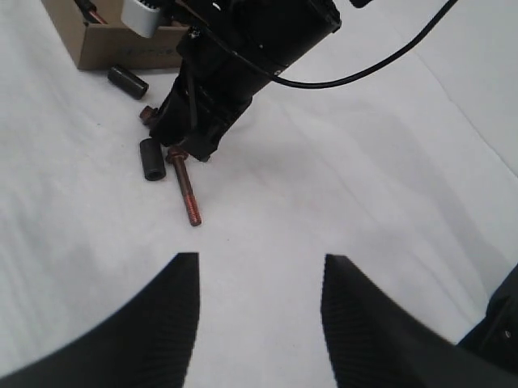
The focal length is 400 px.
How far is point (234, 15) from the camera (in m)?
0.256
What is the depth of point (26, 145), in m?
0.305
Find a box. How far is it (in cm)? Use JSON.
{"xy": [95, 46], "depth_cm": 35.2}
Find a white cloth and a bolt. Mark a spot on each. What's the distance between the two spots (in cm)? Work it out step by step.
White cloth: pixel (385, 170), depth ≈ 52.2 cm
Bolt: pixel (176, 157), depth ≈ 35.5 cm
Gap across the image ≈ 23.8 cm
Depth gap = 52.2 - 35.5 = 16.7 cm
Distance = sqrt(gap across the image^2 + depth gap^2) = sqrt(23.8^2 + 16.7^2) = 29.1 cm
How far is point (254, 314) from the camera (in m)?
0.319
